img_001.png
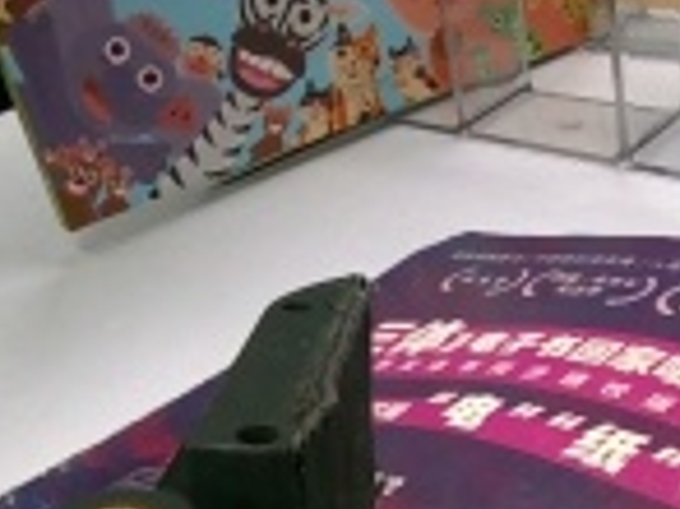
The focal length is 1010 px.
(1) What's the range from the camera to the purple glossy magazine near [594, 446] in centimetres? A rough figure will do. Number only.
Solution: 18
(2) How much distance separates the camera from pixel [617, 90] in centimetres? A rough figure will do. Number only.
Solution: 36
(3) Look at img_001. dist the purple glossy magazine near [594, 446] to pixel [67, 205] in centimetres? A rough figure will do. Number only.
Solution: 27
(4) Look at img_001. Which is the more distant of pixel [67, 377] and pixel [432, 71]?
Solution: pixel [432, 71]
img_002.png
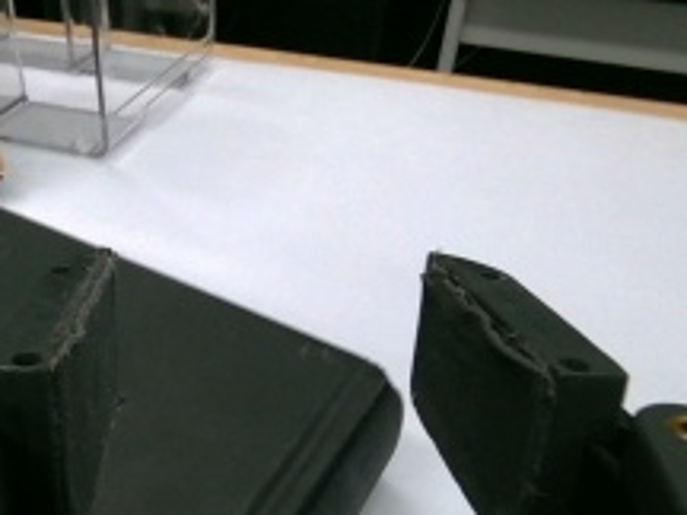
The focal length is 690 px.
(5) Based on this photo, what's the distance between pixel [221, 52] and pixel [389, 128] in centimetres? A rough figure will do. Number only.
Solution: 15
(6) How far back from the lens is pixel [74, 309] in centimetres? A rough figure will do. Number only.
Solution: 8
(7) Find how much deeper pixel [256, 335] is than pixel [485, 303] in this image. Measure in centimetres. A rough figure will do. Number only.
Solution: 9
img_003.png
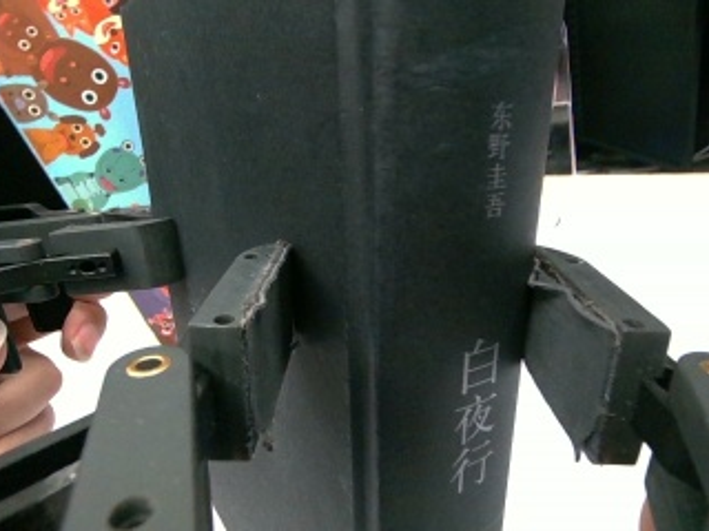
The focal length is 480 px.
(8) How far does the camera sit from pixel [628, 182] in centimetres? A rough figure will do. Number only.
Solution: 40
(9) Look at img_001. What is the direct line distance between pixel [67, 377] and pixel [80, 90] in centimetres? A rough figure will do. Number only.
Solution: 11
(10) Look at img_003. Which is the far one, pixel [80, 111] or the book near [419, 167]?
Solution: pixel [80, 111]
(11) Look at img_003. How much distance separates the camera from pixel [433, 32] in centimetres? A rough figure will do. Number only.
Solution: 7
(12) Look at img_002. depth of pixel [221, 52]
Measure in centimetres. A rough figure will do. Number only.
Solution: 47
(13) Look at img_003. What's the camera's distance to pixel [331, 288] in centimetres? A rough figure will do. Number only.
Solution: 8
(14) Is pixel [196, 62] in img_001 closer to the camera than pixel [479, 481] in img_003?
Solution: No.
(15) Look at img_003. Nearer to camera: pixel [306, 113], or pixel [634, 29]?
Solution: pixel [306, 113]
